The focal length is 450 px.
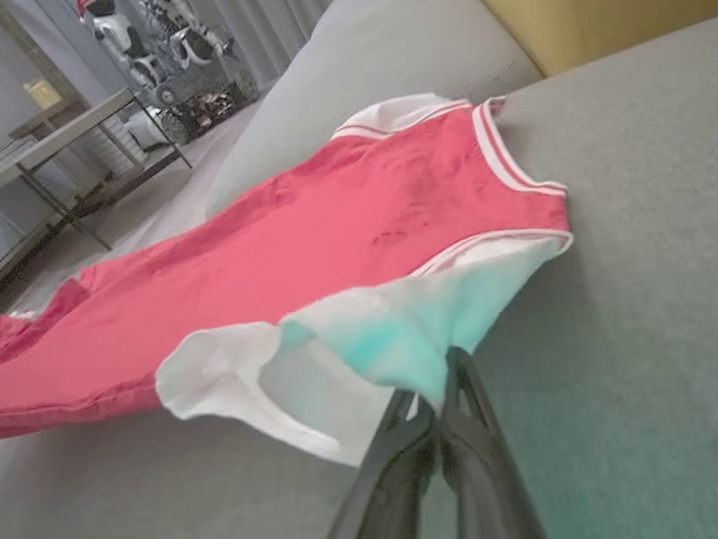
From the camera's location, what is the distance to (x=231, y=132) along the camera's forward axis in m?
2.94

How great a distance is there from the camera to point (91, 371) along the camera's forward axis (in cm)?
29.1

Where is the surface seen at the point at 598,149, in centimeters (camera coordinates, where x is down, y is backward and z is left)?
(-7.5, -26.4, -14.7)

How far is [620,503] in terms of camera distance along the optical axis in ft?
0.43

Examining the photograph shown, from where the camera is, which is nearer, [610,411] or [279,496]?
[610,411]

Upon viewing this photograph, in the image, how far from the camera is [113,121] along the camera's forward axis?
337.7cm

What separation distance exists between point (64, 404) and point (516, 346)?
0.24m

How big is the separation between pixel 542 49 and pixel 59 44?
403.7 centimetres

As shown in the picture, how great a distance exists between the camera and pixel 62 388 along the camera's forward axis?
11.15 inches

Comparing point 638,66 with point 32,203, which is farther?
point 32,203

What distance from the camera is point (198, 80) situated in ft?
11.04

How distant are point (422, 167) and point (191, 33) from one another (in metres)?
3.49

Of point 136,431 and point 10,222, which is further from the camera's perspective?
point 10,222

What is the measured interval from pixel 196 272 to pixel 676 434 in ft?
1.14

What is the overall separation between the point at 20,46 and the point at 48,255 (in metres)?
1.45

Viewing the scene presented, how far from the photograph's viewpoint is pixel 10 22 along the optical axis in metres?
3.15

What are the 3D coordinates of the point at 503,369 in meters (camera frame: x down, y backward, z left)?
(0.043, -0.185, -0.063)

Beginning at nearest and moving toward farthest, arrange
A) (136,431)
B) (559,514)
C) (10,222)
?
(559,514), (136,431), (10,222)

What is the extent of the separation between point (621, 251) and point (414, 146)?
20.0cm

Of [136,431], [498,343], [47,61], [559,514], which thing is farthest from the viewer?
[47,61]

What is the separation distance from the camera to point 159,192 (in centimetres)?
257.9

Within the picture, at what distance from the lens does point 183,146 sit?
332.1 cm

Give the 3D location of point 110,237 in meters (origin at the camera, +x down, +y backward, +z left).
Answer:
(-0.141, -2.355, 1.169)
